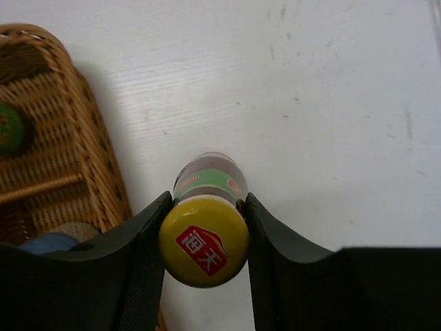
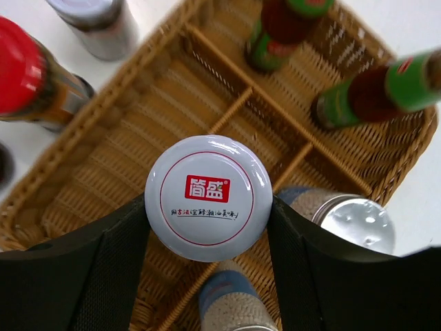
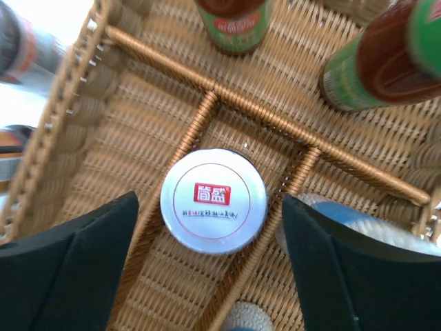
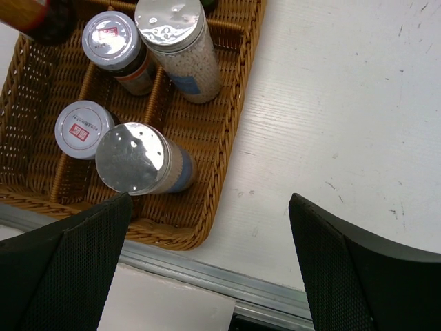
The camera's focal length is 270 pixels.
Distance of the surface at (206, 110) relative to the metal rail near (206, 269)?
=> My estimate is 212 mm.
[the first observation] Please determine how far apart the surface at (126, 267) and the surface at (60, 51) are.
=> Somewhere around 203 mm.
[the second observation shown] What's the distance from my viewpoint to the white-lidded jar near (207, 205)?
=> About 128 mm from the camera.
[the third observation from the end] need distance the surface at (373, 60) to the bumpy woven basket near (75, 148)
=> It comes to 326 mm.
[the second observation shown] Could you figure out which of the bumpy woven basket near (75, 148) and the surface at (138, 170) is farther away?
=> The surface at (138, 170), by depth.
